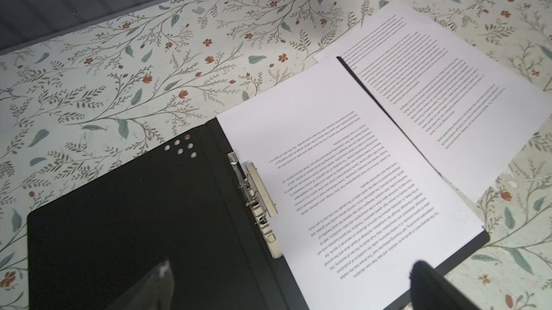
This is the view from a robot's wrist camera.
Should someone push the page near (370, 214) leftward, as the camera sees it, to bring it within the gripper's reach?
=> yes
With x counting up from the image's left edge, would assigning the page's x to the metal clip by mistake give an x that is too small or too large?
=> too large
